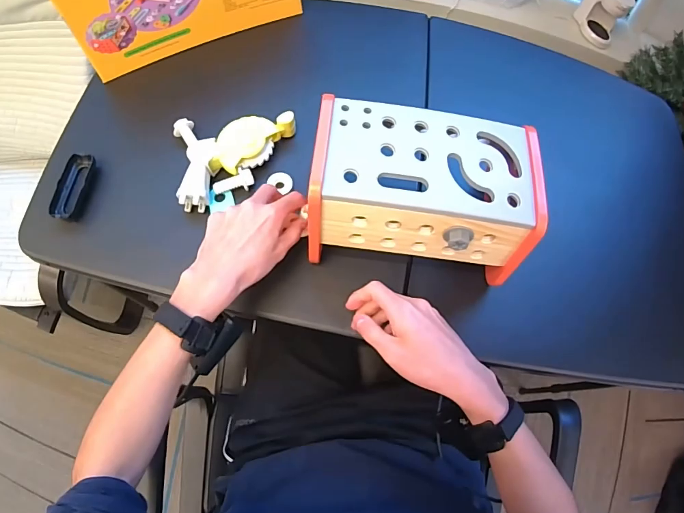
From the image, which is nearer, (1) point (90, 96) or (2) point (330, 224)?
(2) point (330, 224)

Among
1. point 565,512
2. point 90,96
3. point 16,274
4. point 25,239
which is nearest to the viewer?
point 565,512

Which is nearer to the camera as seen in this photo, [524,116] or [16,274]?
[524,116]

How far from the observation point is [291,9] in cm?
65.7

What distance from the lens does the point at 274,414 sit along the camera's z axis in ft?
1.860

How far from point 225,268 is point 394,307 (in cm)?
17.1

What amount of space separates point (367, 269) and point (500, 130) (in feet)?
0.777

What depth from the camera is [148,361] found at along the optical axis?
34.8cm

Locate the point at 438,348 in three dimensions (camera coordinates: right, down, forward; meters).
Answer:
(0.093, 0.086, 0.384)

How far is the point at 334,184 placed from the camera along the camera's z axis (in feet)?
1.321

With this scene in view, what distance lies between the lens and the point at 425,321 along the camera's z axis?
1.304 ft

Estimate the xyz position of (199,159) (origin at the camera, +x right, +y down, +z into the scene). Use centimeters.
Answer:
(-19.1, -13.4, 53.8)

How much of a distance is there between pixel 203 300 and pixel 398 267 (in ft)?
0.839

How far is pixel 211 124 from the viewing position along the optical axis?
593 mm

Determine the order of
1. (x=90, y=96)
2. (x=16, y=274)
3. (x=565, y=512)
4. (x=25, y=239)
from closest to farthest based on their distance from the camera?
1. (x=565, y=512)
2. (x=25, y=239)
3. (x=90, y=96)
4. (x=16, y=274)

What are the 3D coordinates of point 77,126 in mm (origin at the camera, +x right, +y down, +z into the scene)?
(-448, -230, 595)

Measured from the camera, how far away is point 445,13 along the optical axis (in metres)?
1.216

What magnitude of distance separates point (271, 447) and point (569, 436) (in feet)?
1.331

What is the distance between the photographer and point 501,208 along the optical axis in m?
0.404

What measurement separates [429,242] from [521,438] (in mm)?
229

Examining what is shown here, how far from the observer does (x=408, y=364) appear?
1.273ft

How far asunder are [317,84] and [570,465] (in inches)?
26.24
